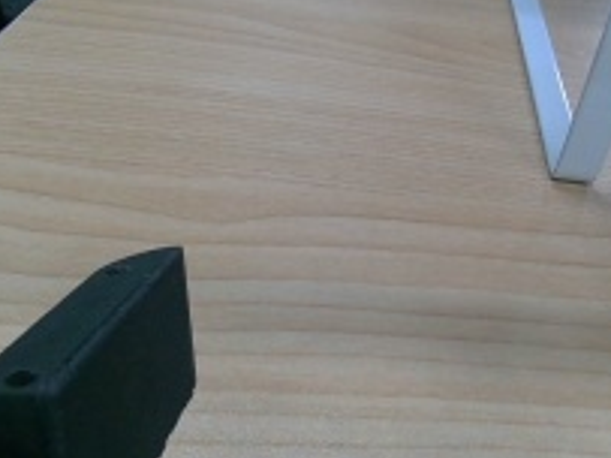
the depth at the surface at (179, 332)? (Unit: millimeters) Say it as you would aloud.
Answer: Ninety-seven millimetres.
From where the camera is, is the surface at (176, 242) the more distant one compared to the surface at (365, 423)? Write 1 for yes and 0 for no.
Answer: 1
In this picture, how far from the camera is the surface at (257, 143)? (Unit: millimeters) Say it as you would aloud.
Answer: Two hundred seventy-two millimetres.
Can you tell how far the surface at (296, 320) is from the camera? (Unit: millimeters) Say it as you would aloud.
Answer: Two hundred three millimetres.
